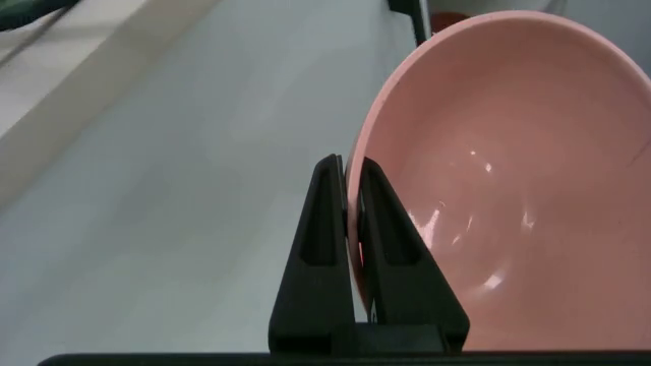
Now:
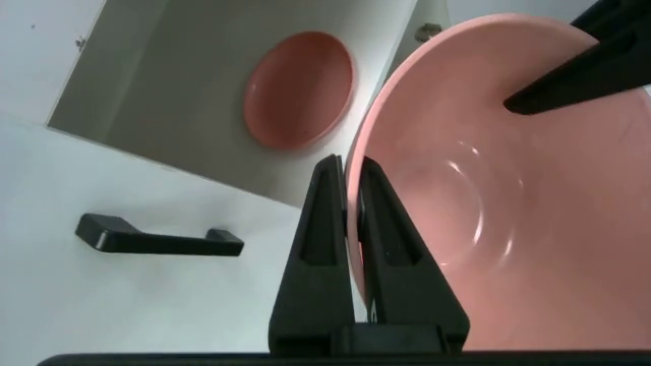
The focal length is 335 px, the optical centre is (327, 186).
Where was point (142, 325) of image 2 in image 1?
[373, 94]
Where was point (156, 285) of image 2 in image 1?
[393, 68]
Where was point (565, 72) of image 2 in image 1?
out of view
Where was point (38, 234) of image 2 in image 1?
out of view
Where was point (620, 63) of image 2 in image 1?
out of view
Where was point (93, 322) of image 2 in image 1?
[367, 59]
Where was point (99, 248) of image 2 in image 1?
out of view
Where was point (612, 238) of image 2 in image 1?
out of view
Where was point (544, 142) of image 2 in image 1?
out of view
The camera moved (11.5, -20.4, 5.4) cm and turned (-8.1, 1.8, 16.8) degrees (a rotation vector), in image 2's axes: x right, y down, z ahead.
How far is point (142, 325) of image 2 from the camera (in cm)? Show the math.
Match in image 1: (373, 94)
Lens distortion: small
Without the rotation = (373, 94) rotated by (8.1, -1.8, -16.8) degrees = (328, 33)
Parallax in y = 33 - 325 = -292 px
Pixels from centre = 33 - 186 = -153 px
Depth = (focal length * move down - pixels from centre * move ahead) / parallax = (335 * (-20.4) - (-153) * 5.4) / (-292) = (-6834 - (-826.2)) / (-292) = -6007.8 / (-292) = 20.6 cm
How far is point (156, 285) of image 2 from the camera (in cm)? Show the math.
Match in image 1: (393, 68)
Lens distortion: small
Without the rotation = (393, 68) rotated by (8.1, -1.8, -16.8) degrees = (340, -1)
Parallax in y = -1 - 285 = -286 px
Pixels from centre = -1 - 186 = -187 px
Depth = (focal length * move down - pixels from centre * move ahead) / parallax = (335 * (-20.4) - (-187) * 5.4) / (-286) = (-6834 - (-1009.8)) / (-286) = -5824.2 / (-286) = 20.4 cm
